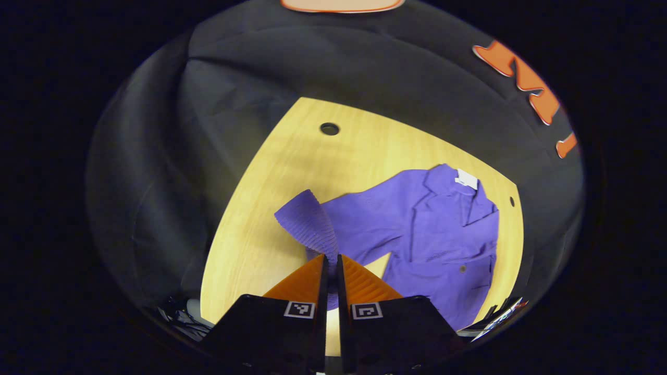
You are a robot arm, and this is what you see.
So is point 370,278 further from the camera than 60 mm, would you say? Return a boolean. true
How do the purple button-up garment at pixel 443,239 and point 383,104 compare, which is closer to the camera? the purple button-up garment at pixel 443,239
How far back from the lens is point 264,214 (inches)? 12.1 in
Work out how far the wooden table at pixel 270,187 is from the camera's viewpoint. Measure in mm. 337 mm
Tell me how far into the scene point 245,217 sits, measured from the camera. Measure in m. 0.299 m
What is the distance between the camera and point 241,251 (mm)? 265 mm
